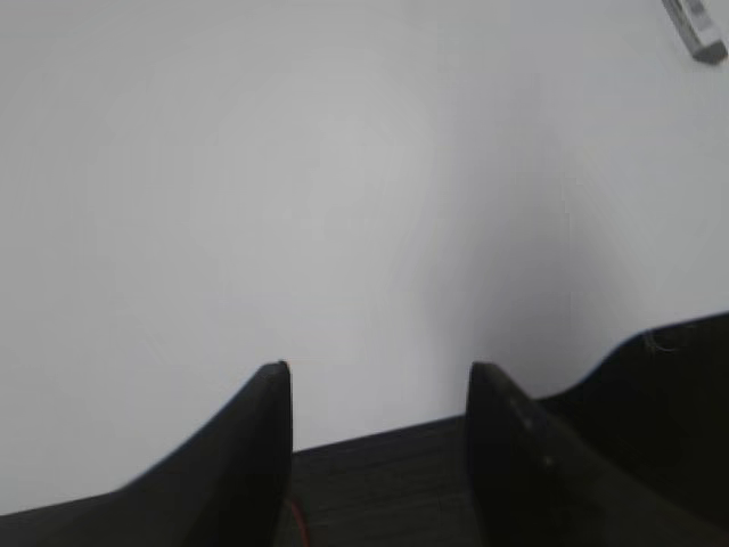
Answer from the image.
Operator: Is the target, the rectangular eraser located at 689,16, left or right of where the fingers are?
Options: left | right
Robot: right
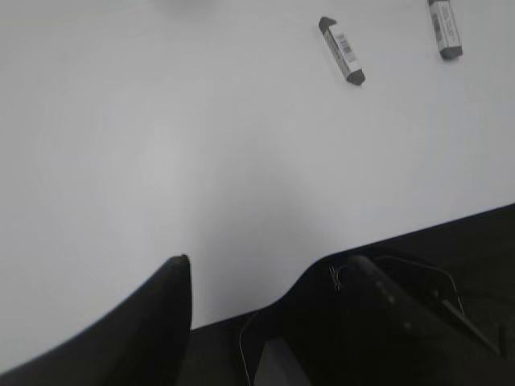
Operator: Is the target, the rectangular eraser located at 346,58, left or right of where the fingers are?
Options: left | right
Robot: right
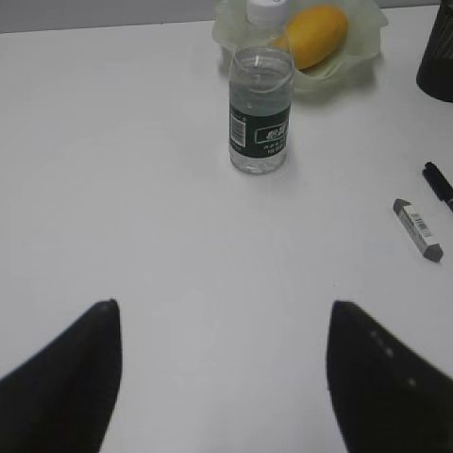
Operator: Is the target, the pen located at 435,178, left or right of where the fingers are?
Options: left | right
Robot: right
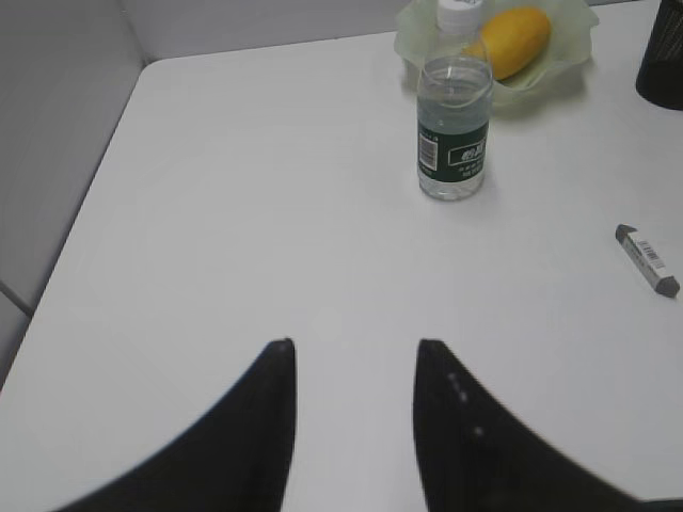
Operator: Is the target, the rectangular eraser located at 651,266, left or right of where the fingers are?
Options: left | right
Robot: right
